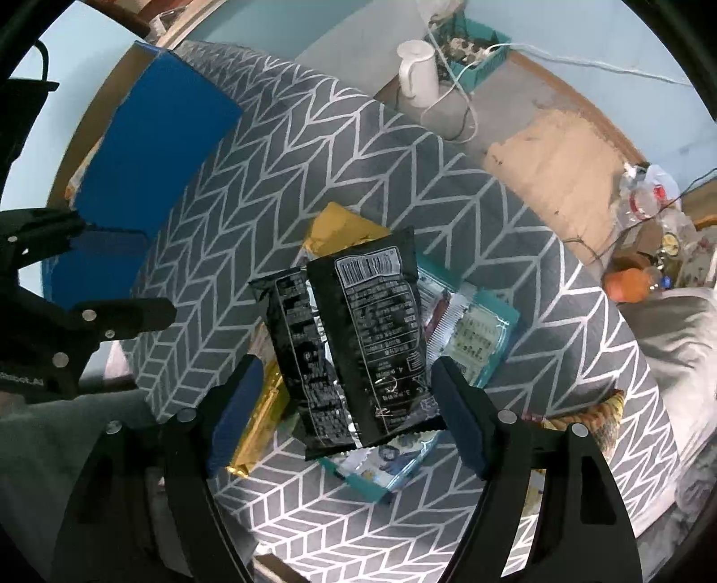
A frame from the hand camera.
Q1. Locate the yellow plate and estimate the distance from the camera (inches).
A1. no yellow plate in view

Q2. At which pixel can you see the black snack packet, and how far away, in inches?
A2. column 359, row 345, 4.8 inches

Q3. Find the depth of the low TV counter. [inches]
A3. not in the image

